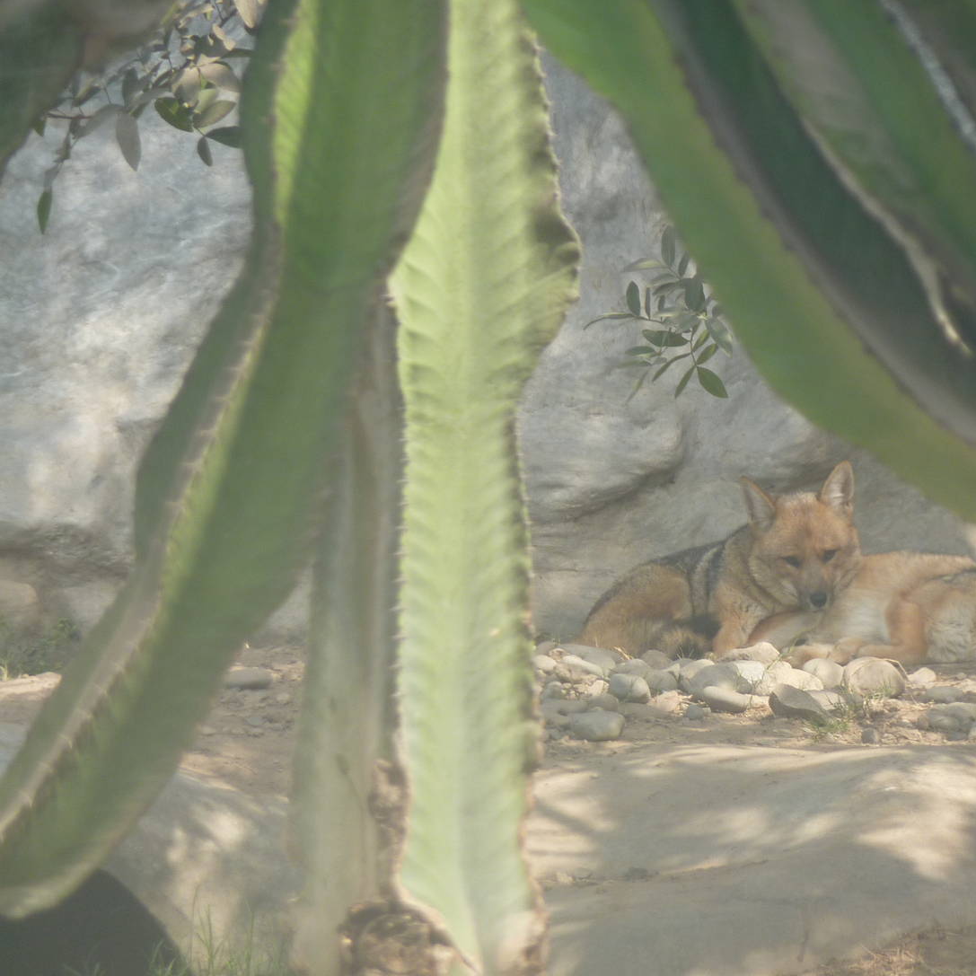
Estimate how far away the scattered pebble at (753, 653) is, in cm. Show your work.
Opposite edges: (724, 654), (779, 659)
True size ≈ 6.9 cm
Apparent size = √((779 - 724)² + (659 - 654)²) = 55 px
Focal length ≈ 12320 px
Depth = focal length × true size / apparent size = 12320 × 6.9 / 55 = 1545.6 cm
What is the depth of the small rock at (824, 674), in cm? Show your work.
Opposite edges: (810, 659), (842, 685)
True size ≈ 5.0 cm
Apparent size = √((842 - 810)² + (685 - 659)²) = 41 px
Depth = focal length × true size / apparent size = 12320 × 5.0 / 41 = 1502.4 cm
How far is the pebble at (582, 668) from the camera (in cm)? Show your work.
Opposite edges: (559, 659), (605, 677)
True size ≈ 6.3 cm
Apparent size = √((605 - 559)² + (677 - 659)²) = 49 px
Depth = focal length × true size / apparent size = 12320 × 6.3 / 49 = 1584.0 cm
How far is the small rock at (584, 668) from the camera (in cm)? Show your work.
Opposite edges: (556, 663), (606, 677)
True size ≈ 6.4 cm
Apparent size = √((606 - 556)² + (677 - 663)²) = 52 px
Depth = focal length × true size / apparent size = 12320 × 6.4 / 52 = 1516.3 cm
